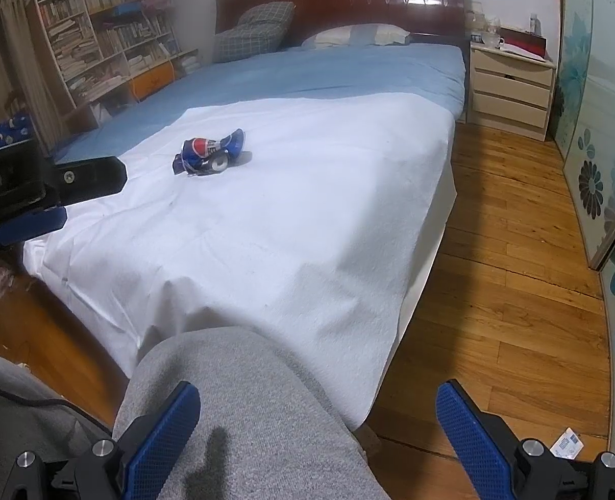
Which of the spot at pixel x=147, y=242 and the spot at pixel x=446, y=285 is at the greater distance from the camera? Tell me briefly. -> The spot at pixel x=446, y=285 is further.
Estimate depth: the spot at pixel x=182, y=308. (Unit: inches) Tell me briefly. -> Looks like 9.1 inches.
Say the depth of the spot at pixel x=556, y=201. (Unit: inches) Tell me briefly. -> Depth: 39.6 inches.
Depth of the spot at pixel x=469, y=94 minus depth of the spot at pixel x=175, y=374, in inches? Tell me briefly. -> Just about 51.5 inches.
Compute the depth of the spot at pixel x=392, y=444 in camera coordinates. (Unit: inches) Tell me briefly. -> 22.7 inches from the camera.
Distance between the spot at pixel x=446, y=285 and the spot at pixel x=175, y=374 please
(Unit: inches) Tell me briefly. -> approx 32.6 inches
